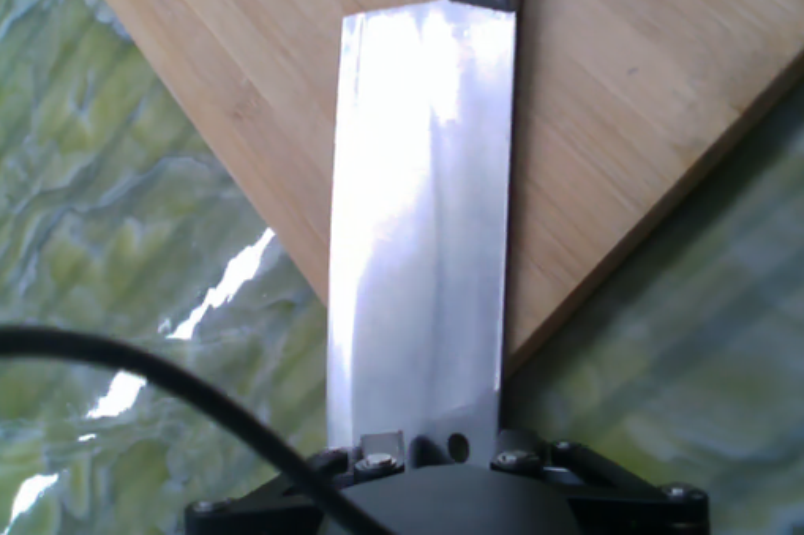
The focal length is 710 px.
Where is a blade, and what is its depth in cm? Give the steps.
Pixel: (428, 52)
Edges: (410, 441), (429, 4)
Span in pixels = sqrt((429 - 410)**2 + (441 - 4)**2) = 437 px
Actual span ~ 15.8 cm
Depth = focal length * actual span / span in pixels = 710 * 15.8 / 437 = 25.7 cm
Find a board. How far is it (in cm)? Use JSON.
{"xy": [667, 48], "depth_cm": 23.2}
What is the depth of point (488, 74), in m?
0.256
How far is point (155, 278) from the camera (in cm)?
37.6
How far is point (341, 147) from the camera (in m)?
0.289
